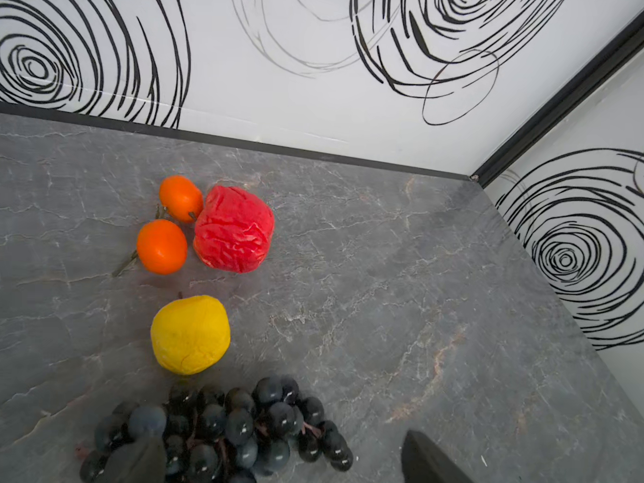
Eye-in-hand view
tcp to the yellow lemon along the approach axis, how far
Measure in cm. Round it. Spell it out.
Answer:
Eleven centimetres
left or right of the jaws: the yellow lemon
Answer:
Left
